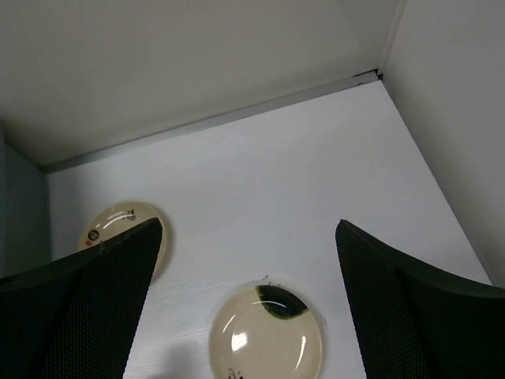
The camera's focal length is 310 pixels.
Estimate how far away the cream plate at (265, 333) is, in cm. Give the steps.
Actual size ≈ 15.1 cm
Opposite edges: (211, 332), (319, 332)
Apparent size = 319 − 211 = 108 px
Distance from the camera = focal length × actual size ÷ apparent size = 310 × 15.1 ÷ 108 = 43.3 cm
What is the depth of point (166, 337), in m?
0.44
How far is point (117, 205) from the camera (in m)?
0.52
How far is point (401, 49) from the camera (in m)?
0.52
